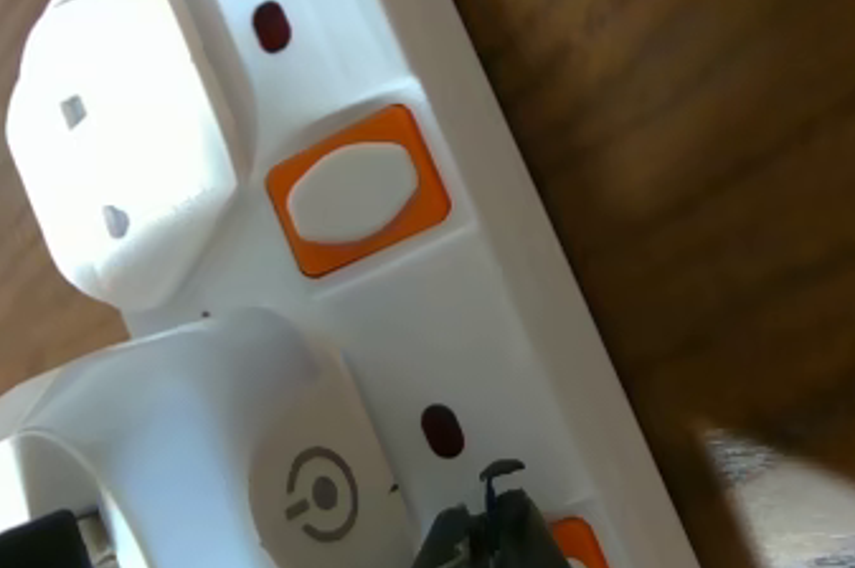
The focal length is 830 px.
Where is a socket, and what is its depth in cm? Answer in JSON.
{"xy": [196, 102], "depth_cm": 10.5}
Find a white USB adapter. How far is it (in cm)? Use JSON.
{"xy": [196, 518], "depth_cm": 7.8}
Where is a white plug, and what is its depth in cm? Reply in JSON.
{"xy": [128, 133], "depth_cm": 11.5}
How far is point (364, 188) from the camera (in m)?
0.102
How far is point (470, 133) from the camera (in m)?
0.105
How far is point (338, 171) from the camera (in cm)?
10.3
